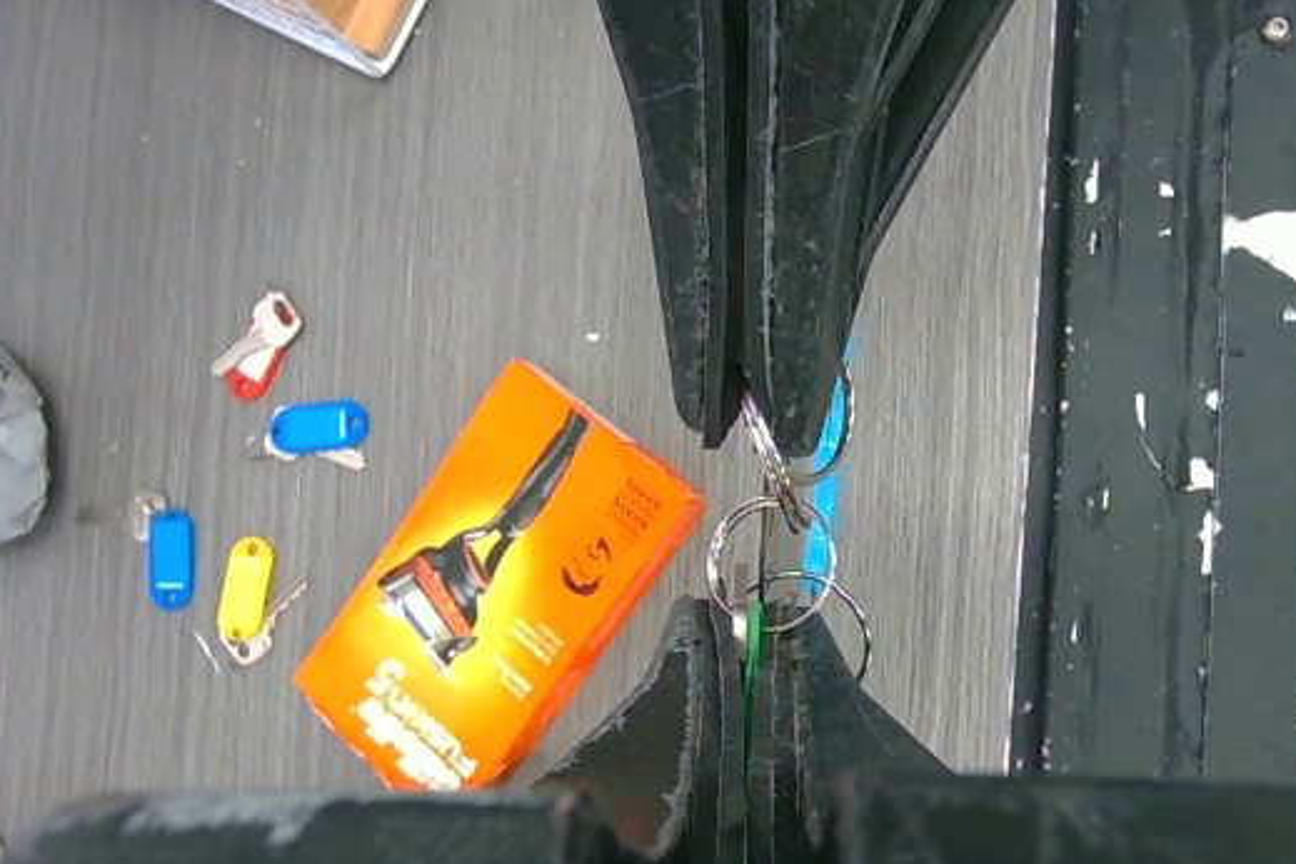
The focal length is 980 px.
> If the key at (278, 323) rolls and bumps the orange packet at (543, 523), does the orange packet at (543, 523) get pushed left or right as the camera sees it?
right
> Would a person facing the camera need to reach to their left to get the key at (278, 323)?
no
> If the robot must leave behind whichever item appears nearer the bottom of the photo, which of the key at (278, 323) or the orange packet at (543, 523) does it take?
the key
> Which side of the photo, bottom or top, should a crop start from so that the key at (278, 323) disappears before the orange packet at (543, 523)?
top
